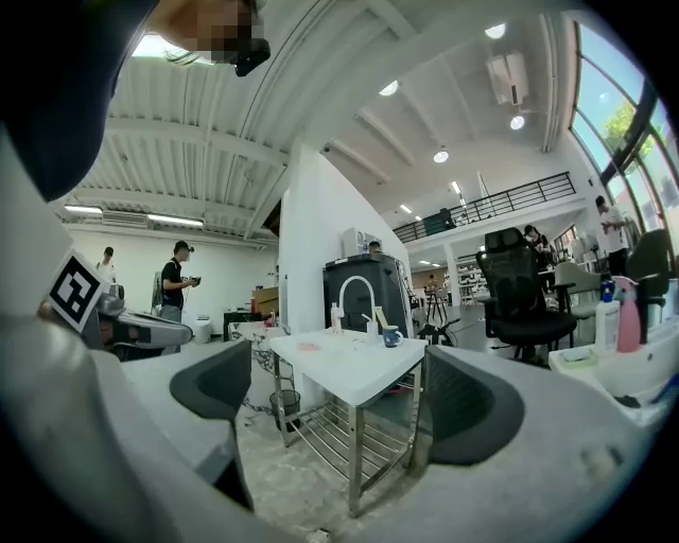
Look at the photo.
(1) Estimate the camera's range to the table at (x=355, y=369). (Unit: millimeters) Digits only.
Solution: 473
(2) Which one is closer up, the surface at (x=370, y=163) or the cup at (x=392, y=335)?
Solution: cup at (x=392, y=335)
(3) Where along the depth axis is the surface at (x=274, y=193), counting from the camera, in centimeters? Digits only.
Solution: 226.0
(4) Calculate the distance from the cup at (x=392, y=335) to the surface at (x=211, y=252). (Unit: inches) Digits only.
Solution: 185.1
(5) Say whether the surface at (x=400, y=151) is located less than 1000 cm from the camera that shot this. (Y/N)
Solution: Y
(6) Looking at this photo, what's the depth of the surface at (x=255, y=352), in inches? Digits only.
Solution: 40.3
